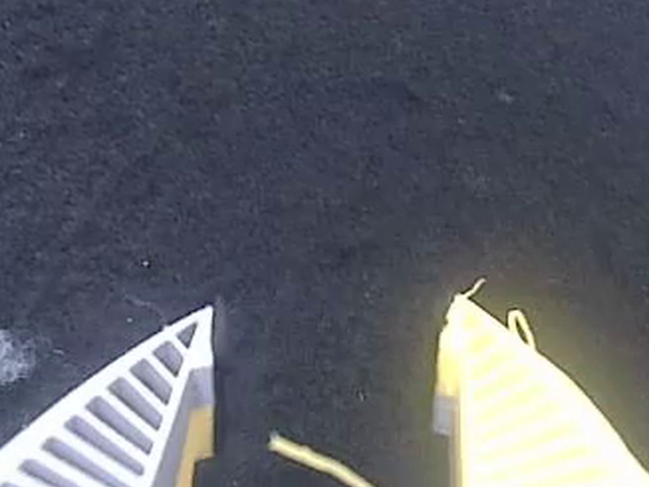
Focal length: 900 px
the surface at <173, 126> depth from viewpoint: 21.2 centimetres.
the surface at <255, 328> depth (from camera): 19.5 centimetres.
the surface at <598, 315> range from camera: 22.5 centimetres.
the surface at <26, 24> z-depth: 21.2 centimetres.
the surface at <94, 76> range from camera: 21.1 centimetres.
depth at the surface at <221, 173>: 21.0 centimetres.
